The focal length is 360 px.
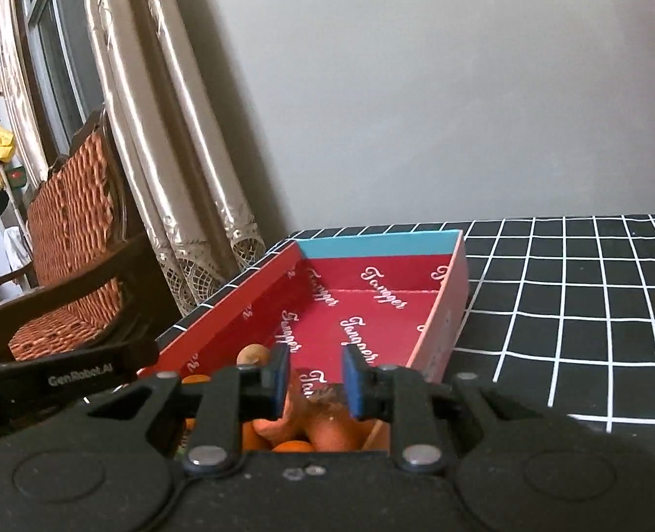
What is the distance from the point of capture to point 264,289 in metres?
0.327

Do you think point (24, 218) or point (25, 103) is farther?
point (24, 218)

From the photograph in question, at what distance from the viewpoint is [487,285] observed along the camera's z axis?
30.5 centimetres

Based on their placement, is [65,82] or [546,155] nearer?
[546,155]

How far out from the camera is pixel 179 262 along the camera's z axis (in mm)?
625

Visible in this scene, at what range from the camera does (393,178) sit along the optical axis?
51.7 cm

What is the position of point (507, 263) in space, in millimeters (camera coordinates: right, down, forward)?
(176, -3, 324)

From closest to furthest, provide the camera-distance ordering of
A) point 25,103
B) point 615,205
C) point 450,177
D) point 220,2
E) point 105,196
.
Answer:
point 615,205 → point 450,177 → point 220,2 → point 105,196 → point 25,103

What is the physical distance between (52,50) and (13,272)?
53.41 inches

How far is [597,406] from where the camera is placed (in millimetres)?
155

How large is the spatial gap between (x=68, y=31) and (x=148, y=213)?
1196 millimetres

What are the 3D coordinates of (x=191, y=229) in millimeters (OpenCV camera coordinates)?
(-242, -65, 614)

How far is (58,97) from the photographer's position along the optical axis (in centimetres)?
138.0

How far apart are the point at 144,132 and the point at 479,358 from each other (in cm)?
59.8

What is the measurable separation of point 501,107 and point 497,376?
336mm

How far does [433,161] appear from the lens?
47.0 centimetres

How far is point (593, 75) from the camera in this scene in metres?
0.293

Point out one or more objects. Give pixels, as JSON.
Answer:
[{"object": "pale brown round fruit", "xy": [254, 354]}]
